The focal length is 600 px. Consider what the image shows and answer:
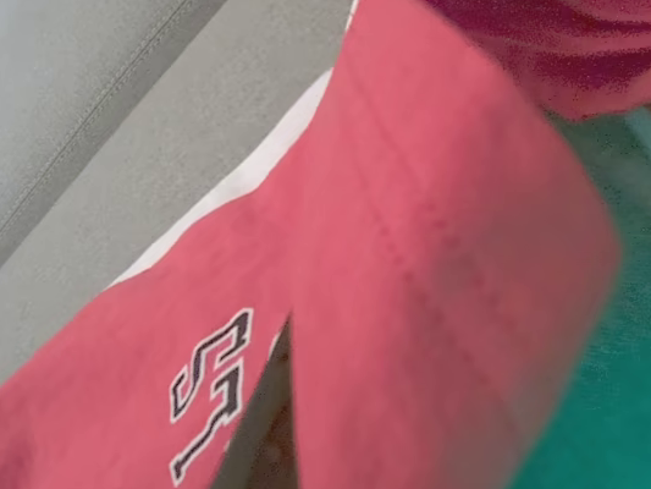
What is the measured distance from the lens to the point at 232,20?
275 millimetres

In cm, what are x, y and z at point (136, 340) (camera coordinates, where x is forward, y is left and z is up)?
(14.1, 4.3, -2.2)

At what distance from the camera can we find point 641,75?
9.4 centimetres

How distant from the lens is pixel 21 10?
0.70m

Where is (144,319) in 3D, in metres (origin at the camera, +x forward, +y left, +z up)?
(0.143, 0.042, -0.017)

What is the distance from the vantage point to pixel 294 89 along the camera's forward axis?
7.71 inches

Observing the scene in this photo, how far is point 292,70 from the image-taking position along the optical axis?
0.20 metres

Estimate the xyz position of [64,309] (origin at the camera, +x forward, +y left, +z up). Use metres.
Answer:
(0.251, 0.107, -0.027)

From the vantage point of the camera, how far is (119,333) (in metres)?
0.14

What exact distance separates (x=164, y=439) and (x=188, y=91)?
18.2cm

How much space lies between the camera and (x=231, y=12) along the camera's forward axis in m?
0.28

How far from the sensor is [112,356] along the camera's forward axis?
0.467 ft

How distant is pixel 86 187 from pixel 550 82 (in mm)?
261

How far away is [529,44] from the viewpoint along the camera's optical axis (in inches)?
4.02

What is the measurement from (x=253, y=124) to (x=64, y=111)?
0.37 metres
